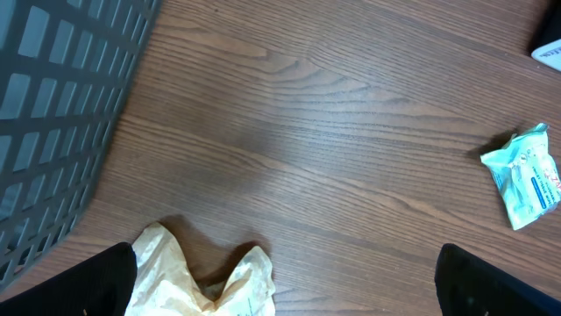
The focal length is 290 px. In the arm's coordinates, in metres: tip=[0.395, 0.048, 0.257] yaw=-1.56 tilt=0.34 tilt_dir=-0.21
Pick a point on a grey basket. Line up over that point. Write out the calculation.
Grey basket: at (73, 40)
Going straight down, the gripper lands at: (265, 159)
Error right in the picture ≈ -0.129 m
Error up in the picture ≈ 0.097 m
Picture right, in the arm's axes = (cos(yaw), sin(yaw)) = (cos(-1.56), sin(-1.56)) = (0.011, -1.000)
Picture up, in the arm's axes = (-sin(yaw), cos(yaw)) = (1.000, 0.011)
Move = error right × picture right + error up × picture up = -0.129 × (0.011, -1.000) + 0.097 × (1.000, 0.011) = (0.096, 0.130) m
Target = tip + move = (0.395, 0.048) + (0.096, 0.130) = (0.491, 0.178) m
Distance to move = √(0.096² + 0.130²) = 0.162 m
Lined up to begin with (within 0.02 m)? 0.162 ≥ 0.02, so no
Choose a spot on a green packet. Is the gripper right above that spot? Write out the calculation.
Green packet: at (521, 163)
Going straight down, the gripper lands at: (265, 159)
Error right in the picture ≈ 0.312 m
Error up in the picture ≈ 0.002 m
Picture right, in the arm's axes = (cos(yaw), sin(yaw)) = (cos(-1.56), sin(-1.56)) = (0.011, -1.000)
Picture up, in the arm's axes = (-sin(yaw), cos(yaw)) = (1.000, 0.011)
Move = error right × picture right + error up × picture up = 0.312 × (0.011, -1.000) + 0.002 × (1.000, 0.011) = (0.005, -0.312) m
Target = tip + move = (0.395, 0.048) + (0.005, -0.312) = (0.400, -0.264) m
Distance to move = √(0.005² + (-0.312)²) = 0.312 m
Lined up (within 0.02 m)? 0.312 ≥ 0.02, so no
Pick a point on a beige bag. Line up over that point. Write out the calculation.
Beige bag: at (166, 293)
Going straight down, the gripper lands at: (265, 159)
Error right in the picture ≈ -0.110 m
Error up in the picture ≈ -0.142 m
Picture right, in the arm's axes = (cos(yaw), sin(yaw)) = (cos(-1.56), sin(-1.56)) = (0.011, -1.000)
Picture up, in the arm's axes = (-sin(yaw), cos(yaw)) = (1.000, 0.011)
Move = error right × picture right + error up × picture up = -0.110 × (0.011, -1.000) + (-0.142) × (1.000, 0.011) = (-0.143, 0.108) m
Target = tip + move = (0.395, 0.048) + (-0.143, 0.108) = (0.252, 0.156) m
Distance to move = √((-0.143)² + 0.108²) = 0.179 m
Lined up to begin with (within 0.02 m)? 0.179 ≥ 0.02, so no
